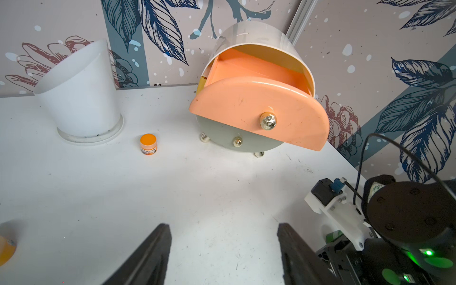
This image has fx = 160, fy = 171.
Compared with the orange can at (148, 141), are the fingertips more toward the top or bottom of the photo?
bottom

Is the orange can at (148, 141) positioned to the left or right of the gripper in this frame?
left

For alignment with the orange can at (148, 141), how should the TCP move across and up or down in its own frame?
left: 16.5 cm and down: 7.3 cm

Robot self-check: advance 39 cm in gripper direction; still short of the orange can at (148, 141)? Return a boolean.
false

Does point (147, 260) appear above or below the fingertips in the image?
below

